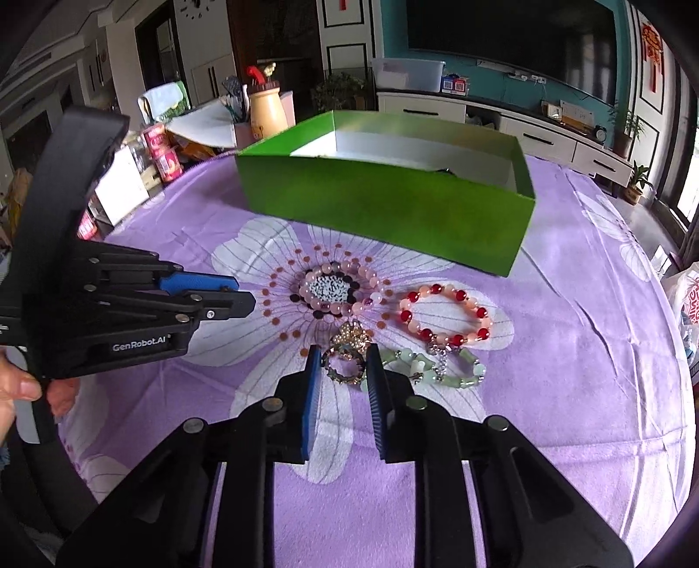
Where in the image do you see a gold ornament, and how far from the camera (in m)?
[350,332], 0.156 m

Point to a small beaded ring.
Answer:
(339, 378)

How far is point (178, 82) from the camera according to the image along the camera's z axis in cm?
46.7

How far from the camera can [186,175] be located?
1.382 feet

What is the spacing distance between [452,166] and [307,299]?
0.935ft

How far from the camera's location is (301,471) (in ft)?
0.371

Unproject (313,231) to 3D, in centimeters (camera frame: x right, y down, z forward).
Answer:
(-3.0, -5.0, 25.1)

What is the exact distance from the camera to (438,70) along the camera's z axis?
3.961 ft

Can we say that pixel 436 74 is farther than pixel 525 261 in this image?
Yes

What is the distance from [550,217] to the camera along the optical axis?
9.88 inches

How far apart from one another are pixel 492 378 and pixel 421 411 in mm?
98

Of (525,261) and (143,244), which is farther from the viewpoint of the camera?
(143,244)

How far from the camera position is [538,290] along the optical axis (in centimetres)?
18.0

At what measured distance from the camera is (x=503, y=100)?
1.380 meters

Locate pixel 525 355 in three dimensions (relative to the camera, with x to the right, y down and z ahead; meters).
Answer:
(0.119, 0.047, 0.145)

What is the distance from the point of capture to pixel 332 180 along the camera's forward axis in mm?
208

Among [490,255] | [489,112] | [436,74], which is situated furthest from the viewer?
[489,112]

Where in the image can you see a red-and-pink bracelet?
[437,288]

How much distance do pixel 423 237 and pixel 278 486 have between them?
0.649ft

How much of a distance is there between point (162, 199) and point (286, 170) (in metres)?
0.299

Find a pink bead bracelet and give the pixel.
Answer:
[350,266]

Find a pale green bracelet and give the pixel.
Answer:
(463, 380)
